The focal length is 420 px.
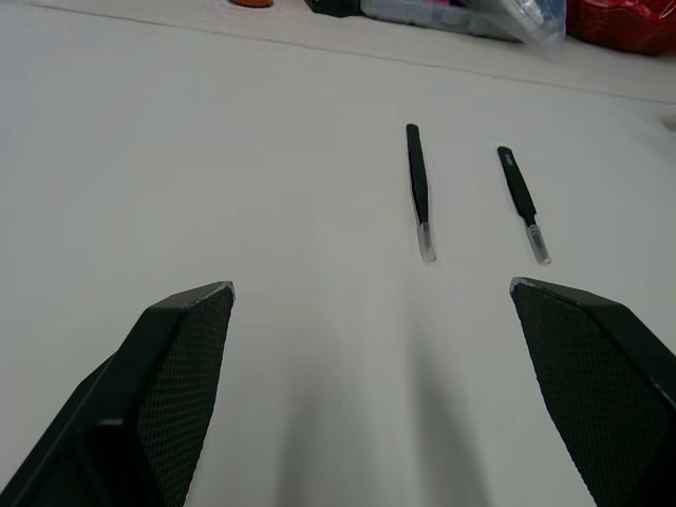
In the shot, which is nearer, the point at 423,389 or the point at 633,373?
the point at 633,373

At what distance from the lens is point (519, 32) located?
429mm

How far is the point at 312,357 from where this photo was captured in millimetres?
136

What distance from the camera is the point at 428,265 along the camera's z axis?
175mm

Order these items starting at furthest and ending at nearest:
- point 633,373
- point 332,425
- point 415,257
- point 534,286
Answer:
1. point 415,257
2. point 332,425
3. point 534,286
4. point 633,373

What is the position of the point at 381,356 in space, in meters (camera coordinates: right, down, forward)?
(0.015, 0.035, 0.141)

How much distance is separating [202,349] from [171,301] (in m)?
0.011

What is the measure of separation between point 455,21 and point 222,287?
0.453 m

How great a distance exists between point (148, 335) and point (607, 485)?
0.079 m

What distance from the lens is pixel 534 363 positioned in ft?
0.307

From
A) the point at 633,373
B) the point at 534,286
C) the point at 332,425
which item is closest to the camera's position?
the point at 633,373

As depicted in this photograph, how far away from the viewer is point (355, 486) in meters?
0.110

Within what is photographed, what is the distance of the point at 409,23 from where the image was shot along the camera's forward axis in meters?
0.440

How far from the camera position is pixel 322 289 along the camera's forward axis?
0.157 meters

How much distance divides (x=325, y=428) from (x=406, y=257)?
0.081m

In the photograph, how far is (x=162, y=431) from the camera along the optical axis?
63mm

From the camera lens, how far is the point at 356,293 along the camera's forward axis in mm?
159

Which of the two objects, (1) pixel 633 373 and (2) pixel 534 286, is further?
(2) pixel 534 286

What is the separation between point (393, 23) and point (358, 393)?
0.422 metres

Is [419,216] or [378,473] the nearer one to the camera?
[378,473]

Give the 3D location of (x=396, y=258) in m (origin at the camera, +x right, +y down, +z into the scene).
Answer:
(0.024, 0.002, 0.175)

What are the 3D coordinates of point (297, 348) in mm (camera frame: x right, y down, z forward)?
(-13, 32, 138)

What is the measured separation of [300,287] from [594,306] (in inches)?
4.03
